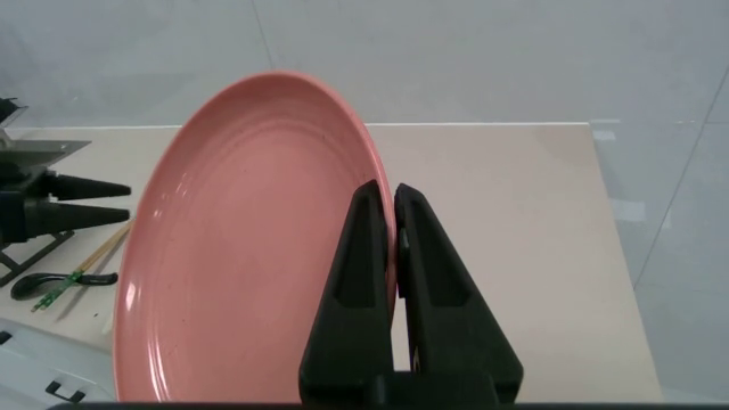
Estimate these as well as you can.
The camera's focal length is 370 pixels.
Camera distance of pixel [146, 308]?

about 7.6 in

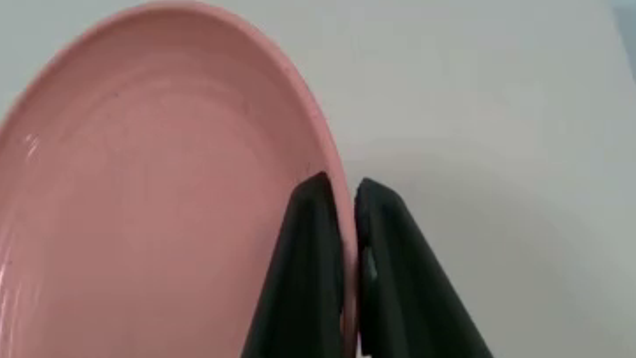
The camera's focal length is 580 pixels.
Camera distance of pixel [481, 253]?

about 9.9 in

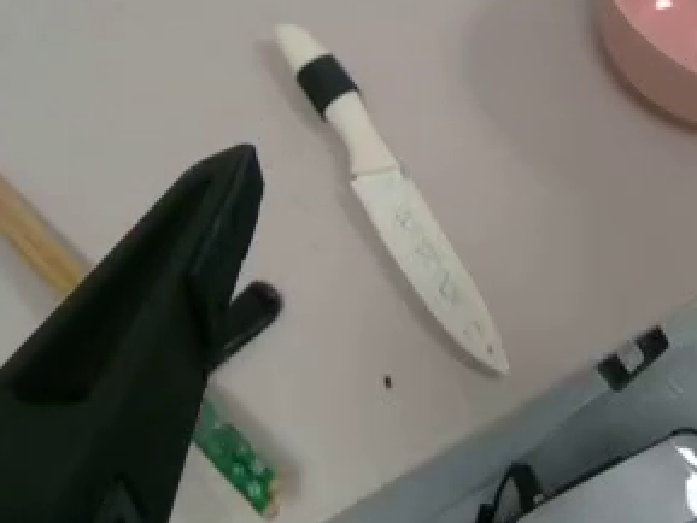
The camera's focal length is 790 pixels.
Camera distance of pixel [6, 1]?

about 17.5 in

